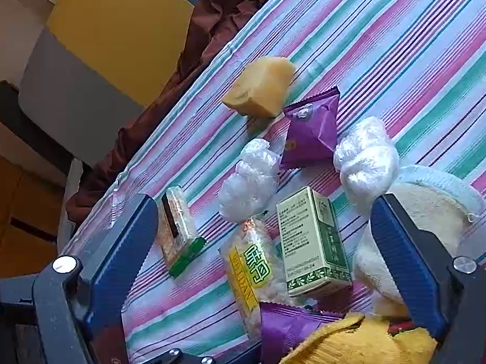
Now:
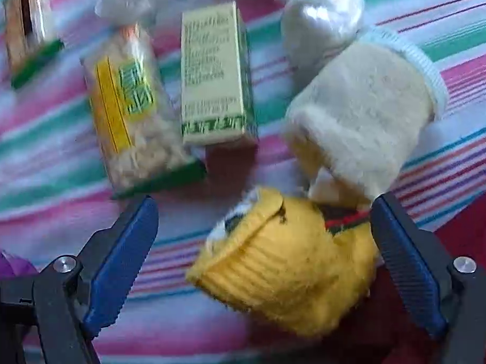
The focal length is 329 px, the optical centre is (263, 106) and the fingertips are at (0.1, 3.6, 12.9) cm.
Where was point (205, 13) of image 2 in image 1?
[291, 200]
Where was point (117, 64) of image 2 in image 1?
[242, 249]
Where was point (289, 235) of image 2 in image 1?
[345, 338]
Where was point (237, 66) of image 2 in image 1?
[317, 233]
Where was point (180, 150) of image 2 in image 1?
[293, 301]
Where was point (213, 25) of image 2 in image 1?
[296, 207]
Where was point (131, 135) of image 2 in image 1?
[258, 298]
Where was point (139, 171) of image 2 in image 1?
[265, 321]
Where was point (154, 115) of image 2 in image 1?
[272, 281]
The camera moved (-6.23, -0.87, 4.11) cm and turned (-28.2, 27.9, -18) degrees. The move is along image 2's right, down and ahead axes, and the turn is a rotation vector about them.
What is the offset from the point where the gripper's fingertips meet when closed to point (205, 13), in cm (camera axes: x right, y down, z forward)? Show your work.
Match in image 1: (291, 200)
Lens distortion: small
Corrected for the turn = (291, 200) rotated by (28.2, -27.9, 18) degrees = (117, 11)
Disparity in x = 117 − 205 = -88 px
Pixels from centre = 117 − 263 = -146 px
Depth = (focal length × move right − pixels from centre × move ahead) / disparity = (329 × (-6.23) − (-146) × 4.11) / (-88) = (-2049.67 − (-600.06)) / (-88) = -1449.61 / (-88) = 16.5 cm
Right of the camera ≈ -3.0 cm
Down from the camera ≈ -4.9 cm
Offset = (right, down, depth) − fingertips = (-3.0, -4.9, 16.5) − (0.1, 3.6, 12.9) = (-3.1, -8.5, 3.6) cm
Between the fingers? no
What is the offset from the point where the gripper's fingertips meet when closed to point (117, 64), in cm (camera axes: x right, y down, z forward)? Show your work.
Match in image 1: (242, 249)
Lens distortion: too large to triangulate
Depth by eye ≈ 17.9 cm
Right of the camera ≈ -8.6 cm
Down from the camera ≈ -2.5 cm
Offset = (right, down, depth) − fingertips = (-8.6, -2.5, 17.9) − (0.1, 3.6, 12.9) = (-8.7, -6.1, 5.0) cm
Between the fingers? no
